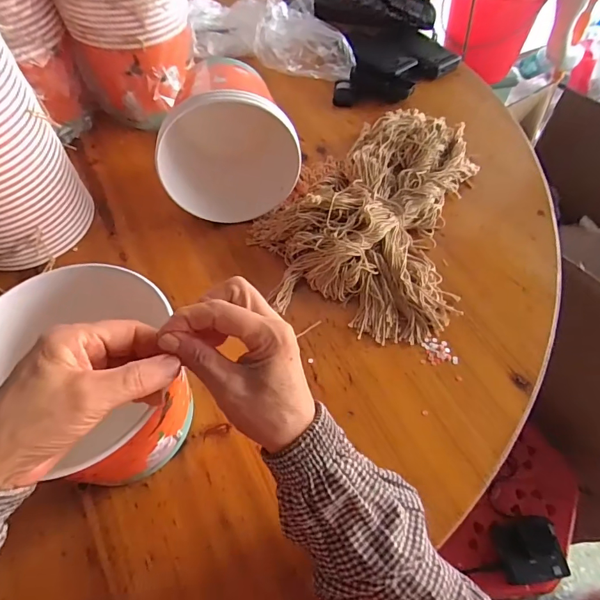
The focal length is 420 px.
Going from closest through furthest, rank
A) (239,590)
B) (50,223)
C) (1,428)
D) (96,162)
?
(1,428), (239,590), (50,223), (96,162)

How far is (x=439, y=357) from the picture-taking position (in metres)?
0.450

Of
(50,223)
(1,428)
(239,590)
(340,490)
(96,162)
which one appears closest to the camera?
(1,428)

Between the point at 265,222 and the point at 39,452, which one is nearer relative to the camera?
the point at 39,452

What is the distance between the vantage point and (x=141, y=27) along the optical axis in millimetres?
529

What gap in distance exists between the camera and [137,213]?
1.848 feet

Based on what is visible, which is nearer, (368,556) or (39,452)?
(39,452)

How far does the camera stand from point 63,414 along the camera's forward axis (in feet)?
0.702

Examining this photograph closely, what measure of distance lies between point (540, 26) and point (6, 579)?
2.409m

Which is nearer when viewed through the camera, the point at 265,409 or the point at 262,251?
the point at 265,409

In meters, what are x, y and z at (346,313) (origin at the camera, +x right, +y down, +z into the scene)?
(0.053, 0.015, 0.479)

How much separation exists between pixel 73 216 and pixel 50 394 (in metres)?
0.379

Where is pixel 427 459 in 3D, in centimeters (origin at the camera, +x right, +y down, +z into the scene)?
(12.1, 15.1, 39.5)

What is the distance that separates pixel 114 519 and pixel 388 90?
733mm

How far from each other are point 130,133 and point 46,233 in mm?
261

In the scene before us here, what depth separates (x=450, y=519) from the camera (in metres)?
0.367

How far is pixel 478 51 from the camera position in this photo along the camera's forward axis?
4.759 ft

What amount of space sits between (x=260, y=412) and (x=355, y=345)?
0.734ft

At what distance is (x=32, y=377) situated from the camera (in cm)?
22.3

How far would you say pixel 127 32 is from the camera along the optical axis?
530mm

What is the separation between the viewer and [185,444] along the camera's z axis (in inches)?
15.74

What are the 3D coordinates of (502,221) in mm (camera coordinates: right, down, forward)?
(276, -107, 568)

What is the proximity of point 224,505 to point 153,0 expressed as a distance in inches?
22.82
